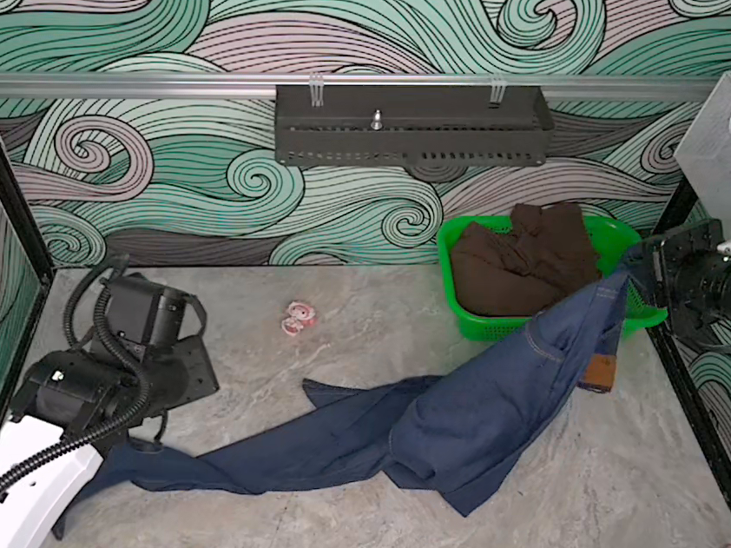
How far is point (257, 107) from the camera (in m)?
1.03
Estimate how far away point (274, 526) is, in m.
0.91
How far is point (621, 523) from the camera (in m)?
0.92
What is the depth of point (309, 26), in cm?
91.1
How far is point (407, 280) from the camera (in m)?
1.25
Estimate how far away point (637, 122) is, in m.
1.05
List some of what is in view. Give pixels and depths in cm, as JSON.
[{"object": "horizontal aluminium back rail", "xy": [533, 83], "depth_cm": 97.9}, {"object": "small pink white toy", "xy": [298, 314], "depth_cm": 113.3}, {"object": "brown folded trousers", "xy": [484, 251], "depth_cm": 115.9}]
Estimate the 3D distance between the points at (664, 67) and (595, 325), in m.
0.55
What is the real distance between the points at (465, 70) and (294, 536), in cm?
75.3
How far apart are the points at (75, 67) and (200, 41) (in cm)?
20.4
